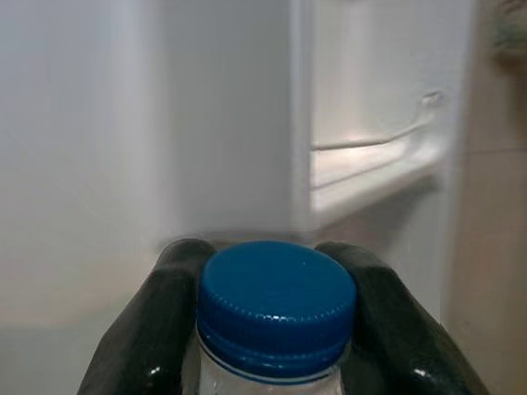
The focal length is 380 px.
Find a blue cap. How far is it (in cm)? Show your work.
Position in the image: (275, 306)
Endpoints: (198, 302), (353, 317)
Span in pixels = sqrt((353 - 198)^2 + (317 - 302)^2) = 156 px
True span ≈ 2.7 cm
Depth = focal length * true span / span in pixels = 380 * 2.7 / 156 = 6.6 cm
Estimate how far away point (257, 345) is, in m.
0.062
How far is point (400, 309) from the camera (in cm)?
6.6
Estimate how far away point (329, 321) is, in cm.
6.2
